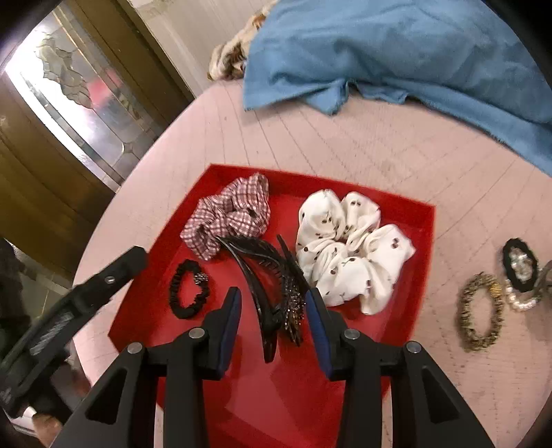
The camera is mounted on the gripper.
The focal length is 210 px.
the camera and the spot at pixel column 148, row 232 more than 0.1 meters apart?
yes
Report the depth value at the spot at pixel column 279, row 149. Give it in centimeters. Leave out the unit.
27
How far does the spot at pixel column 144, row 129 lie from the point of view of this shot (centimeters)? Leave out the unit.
71
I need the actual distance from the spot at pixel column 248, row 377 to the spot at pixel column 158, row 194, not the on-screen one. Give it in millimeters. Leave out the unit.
310
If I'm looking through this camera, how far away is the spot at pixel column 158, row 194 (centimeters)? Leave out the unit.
32
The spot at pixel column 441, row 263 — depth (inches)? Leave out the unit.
5
